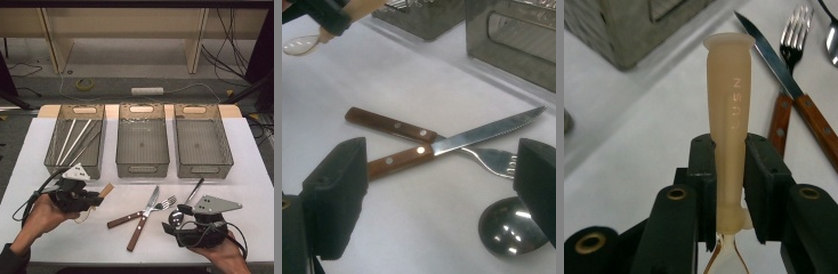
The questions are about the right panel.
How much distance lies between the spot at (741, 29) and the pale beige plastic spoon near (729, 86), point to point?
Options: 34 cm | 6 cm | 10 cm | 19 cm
19 cm
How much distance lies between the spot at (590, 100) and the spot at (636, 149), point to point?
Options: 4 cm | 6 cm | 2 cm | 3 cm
6 cm
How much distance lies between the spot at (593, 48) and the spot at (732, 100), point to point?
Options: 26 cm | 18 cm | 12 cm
18 cm
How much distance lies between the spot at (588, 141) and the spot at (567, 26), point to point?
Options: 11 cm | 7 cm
11 cm
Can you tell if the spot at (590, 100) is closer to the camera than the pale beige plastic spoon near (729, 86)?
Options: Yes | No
No
